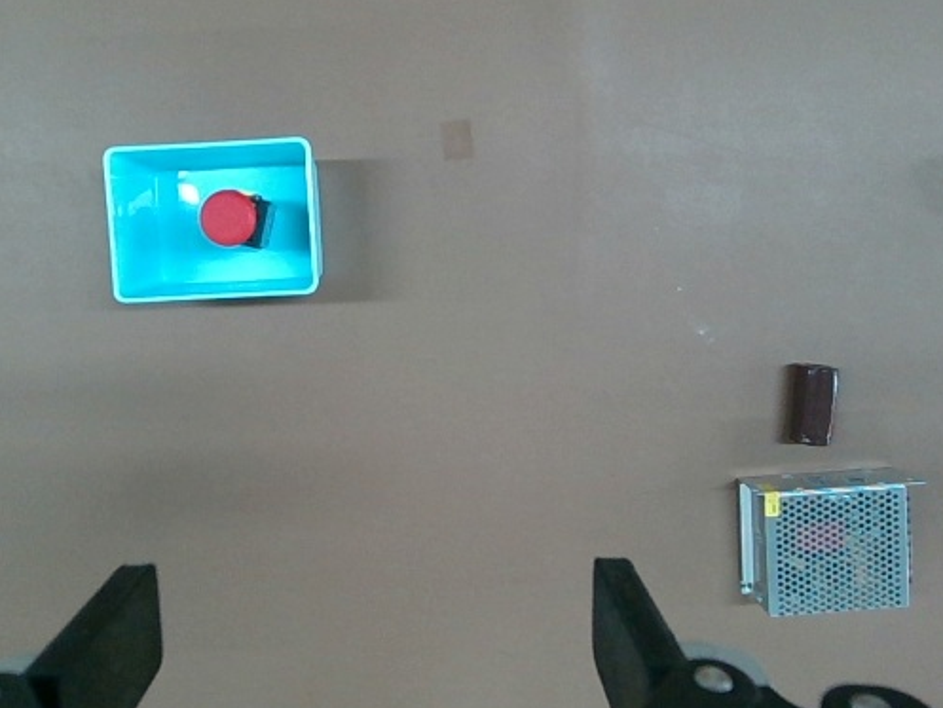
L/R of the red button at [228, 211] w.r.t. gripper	left
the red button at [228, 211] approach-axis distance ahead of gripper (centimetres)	34.3
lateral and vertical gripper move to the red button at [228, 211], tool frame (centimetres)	12.5 to the left / 9.3 up
